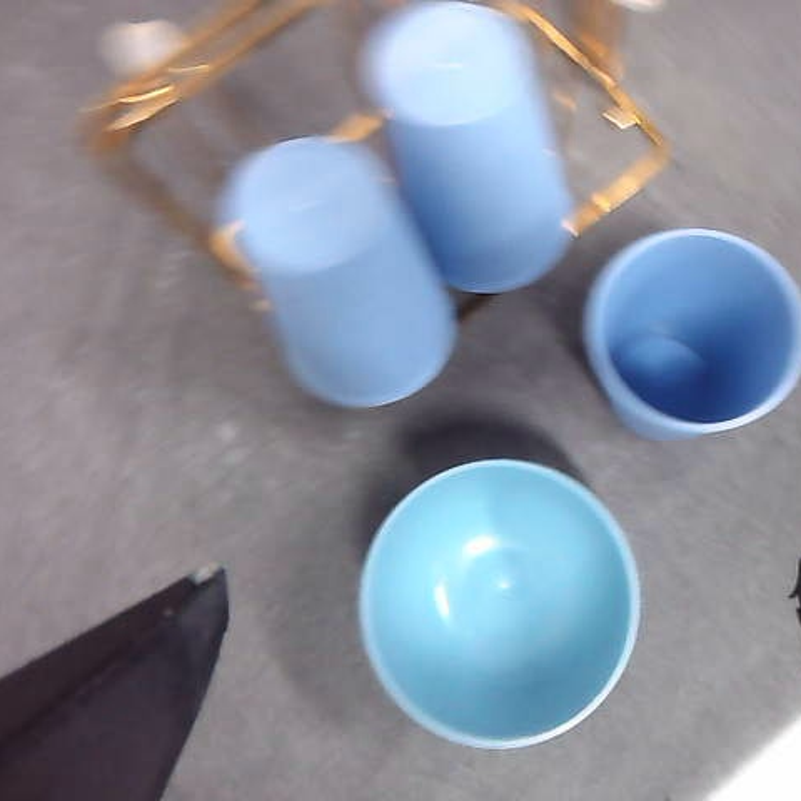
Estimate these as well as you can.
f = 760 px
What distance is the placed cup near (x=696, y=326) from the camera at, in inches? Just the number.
14.7
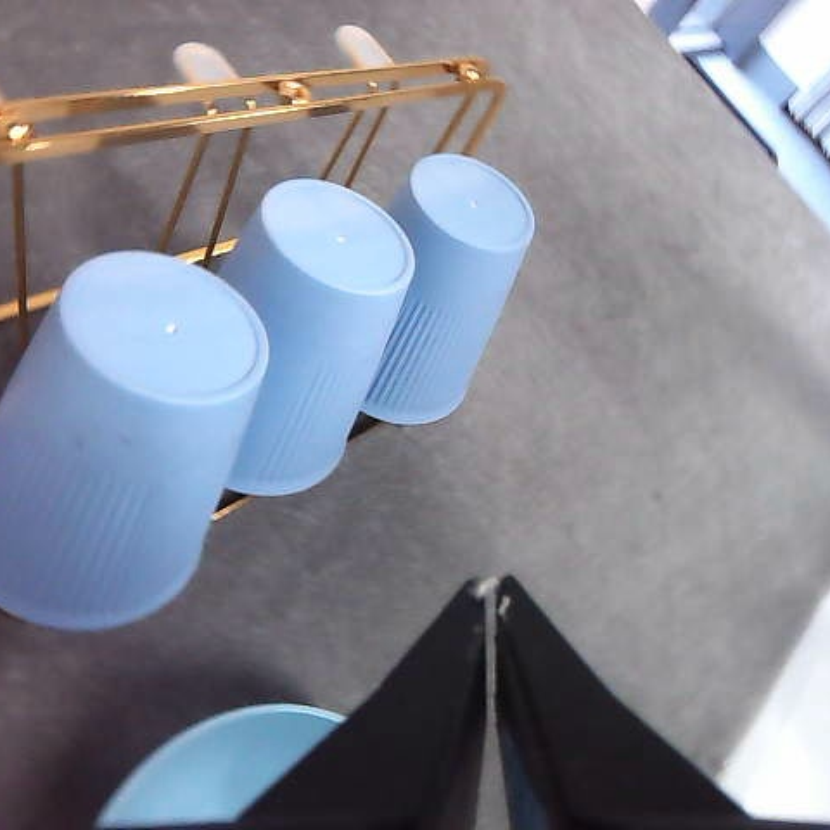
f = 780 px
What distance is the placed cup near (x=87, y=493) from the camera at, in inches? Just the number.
8.9
